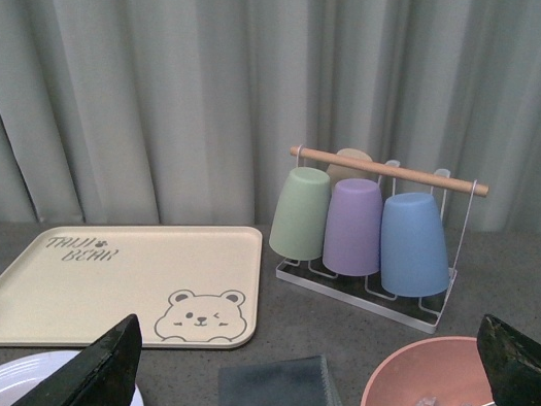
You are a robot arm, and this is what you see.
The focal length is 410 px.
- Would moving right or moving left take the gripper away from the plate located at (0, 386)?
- right
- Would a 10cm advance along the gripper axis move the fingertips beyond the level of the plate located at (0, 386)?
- no
